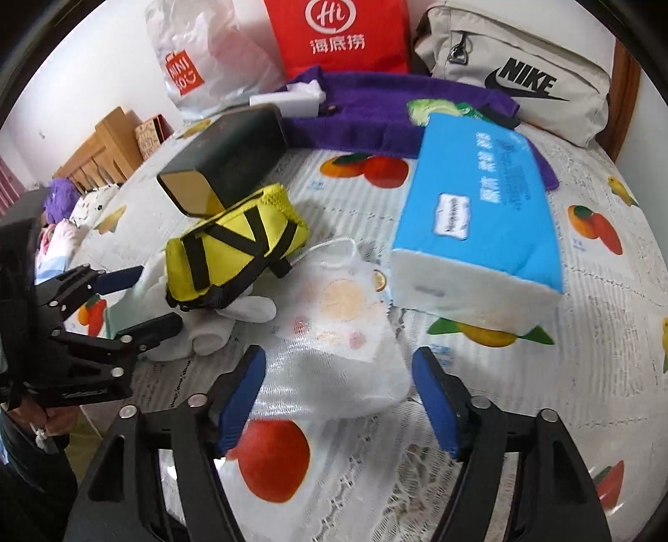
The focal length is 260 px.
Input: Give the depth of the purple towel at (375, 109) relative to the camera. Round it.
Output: approximately 29 cm
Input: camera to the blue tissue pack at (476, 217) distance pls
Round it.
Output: approximately 10 cm
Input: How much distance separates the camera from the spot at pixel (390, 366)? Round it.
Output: approximately 13 cm
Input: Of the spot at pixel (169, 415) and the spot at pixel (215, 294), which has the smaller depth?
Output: the spot at pixel (169, 415)
